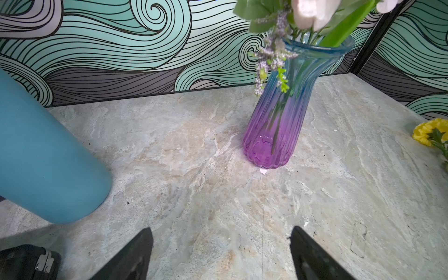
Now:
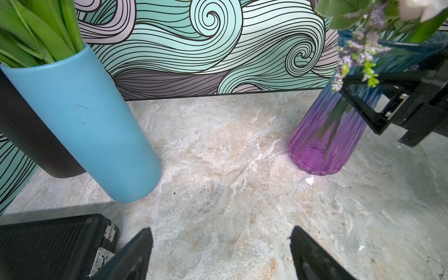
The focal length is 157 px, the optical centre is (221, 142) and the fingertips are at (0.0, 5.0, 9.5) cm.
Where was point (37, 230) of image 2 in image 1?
out of view
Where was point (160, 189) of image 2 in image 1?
[111, 202]
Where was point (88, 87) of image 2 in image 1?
out of view
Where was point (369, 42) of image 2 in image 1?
[278, 49]
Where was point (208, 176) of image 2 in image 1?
[165, 179]
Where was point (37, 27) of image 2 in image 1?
out of view
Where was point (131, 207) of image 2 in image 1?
[76, 227]
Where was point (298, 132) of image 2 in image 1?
[249, 126]
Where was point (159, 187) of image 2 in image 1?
[110, 200]
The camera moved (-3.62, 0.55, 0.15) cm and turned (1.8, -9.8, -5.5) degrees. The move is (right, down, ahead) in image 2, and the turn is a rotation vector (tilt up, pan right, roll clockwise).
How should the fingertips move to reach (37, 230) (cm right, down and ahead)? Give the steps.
Same point in image 1: out of view, so can't triangulate
Estimated depth ≈ 19.6 cm
Right of the camera ≈ -23.1 cm
Down from the camera ≈ 10.2 cm
From the fingertips = (right, down, depth) − fingertips = (-23.1, 10.2, 19.6) − (0.0, 5.0, 9.5) = (-23.1, 5.2, 10.1) cm
Would the fingertips close on that exact spot? no
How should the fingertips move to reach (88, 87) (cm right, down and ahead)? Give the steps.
Same point in image 1: out of view, so can't triangulate
Estimated depth ≈ 15.9 cm
Right of the camera ≈ -13.5 cm
Down from the camera ≈ -5.3 cm
From the fingertips = (right, down, depth) − fingertips = (-13.5, -5.3, 15.9) − (0.0, 5.0, 9.5) = (-13.5, -10.3, 6.4) cm
Would the fingertips close on that exact spot? no
